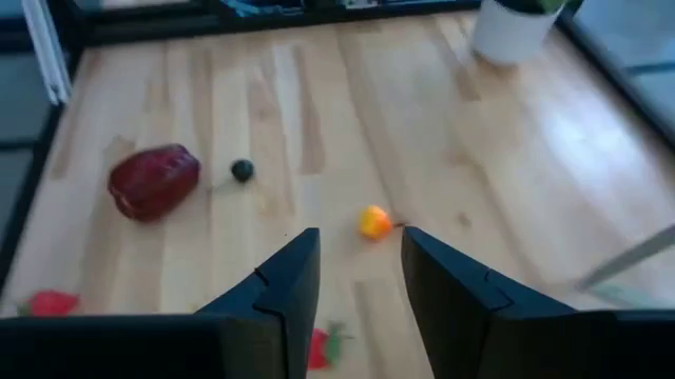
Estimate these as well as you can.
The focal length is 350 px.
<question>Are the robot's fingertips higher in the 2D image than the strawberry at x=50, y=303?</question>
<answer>yes</answer>
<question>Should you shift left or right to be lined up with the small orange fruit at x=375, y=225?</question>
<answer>right</answer>
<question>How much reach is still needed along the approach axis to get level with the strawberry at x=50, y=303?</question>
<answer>~0.137 m</answer>
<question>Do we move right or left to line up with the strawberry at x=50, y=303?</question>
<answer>left</answer>
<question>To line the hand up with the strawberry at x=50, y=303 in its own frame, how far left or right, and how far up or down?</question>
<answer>left by 0.251 m, down by 0.137 m</answer>
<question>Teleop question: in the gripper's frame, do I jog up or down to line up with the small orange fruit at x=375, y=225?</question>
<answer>down</answer>
